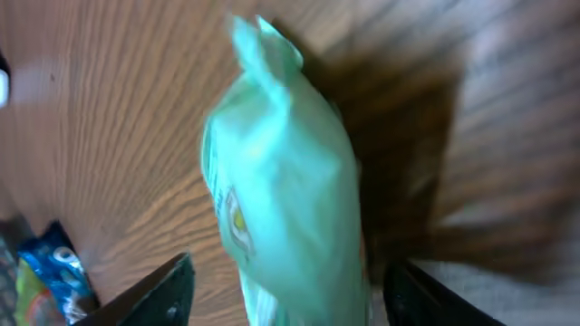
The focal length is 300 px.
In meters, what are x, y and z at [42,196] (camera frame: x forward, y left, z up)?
(0.433, 0.364, -0.053)

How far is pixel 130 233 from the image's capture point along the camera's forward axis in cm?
25.9

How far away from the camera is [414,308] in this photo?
0.238ft

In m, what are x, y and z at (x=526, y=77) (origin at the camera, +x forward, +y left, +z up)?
(0.066, -0.055, 0.019)

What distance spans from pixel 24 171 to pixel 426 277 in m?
0.57

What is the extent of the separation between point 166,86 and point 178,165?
0.04 m

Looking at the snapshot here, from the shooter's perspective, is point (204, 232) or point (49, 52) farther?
point (49, 52)

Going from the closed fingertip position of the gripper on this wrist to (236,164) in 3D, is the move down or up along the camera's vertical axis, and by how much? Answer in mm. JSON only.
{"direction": "up", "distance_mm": 34}

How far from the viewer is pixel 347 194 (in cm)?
7.4

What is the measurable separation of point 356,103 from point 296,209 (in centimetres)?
4.2

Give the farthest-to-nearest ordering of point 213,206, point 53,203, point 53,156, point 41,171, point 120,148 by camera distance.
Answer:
1. point 53,203
2. point 41,171
3. point 53,156
4. point 120,148
5. point 213,206

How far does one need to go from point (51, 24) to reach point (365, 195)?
246mm

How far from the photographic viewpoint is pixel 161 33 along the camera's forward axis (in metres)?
0.14

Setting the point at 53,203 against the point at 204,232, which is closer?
the point at 204,232

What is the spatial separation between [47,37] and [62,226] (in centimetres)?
30.7

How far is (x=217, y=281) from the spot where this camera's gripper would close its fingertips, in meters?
0.12

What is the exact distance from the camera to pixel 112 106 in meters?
0.19

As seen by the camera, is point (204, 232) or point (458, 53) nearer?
point (458, 53)

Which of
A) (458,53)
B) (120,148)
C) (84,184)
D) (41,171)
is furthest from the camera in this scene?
(41,171)

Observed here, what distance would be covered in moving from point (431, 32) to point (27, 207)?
713mm

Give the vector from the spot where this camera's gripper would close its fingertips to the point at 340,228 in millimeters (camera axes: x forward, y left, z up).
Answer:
(-21, -14, 18)

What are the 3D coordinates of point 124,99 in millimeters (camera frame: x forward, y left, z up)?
(181, 101, 39)

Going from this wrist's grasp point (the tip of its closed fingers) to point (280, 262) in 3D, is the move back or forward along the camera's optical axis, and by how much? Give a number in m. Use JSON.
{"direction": "back", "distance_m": 0.021}

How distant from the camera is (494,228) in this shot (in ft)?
0.27

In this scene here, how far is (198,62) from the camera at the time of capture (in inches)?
5.10

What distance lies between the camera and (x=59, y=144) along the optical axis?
292 mm

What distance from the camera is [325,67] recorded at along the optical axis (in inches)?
3.73
